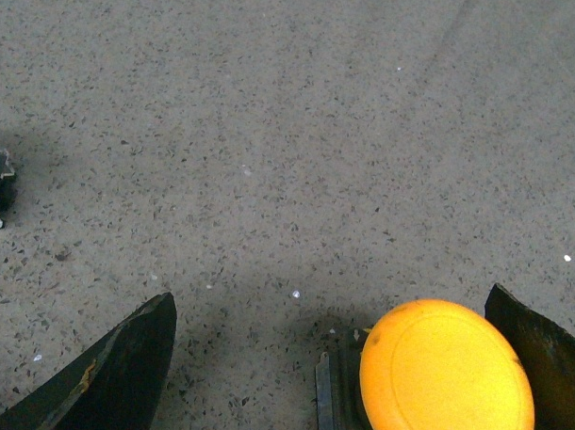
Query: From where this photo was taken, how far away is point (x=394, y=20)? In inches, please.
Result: The camera is 12.5 in from point (x=394, y=20).
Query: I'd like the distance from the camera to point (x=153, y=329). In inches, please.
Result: Its depth is about 3.3 in.
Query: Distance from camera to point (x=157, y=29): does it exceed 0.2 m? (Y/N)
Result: Y.
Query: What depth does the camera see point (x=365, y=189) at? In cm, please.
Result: Estimated at 20.3 cm.
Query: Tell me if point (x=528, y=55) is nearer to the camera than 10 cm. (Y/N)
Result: N.
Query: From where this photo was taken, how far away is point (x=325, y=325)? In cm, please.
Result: 15.7 cm, roughly.
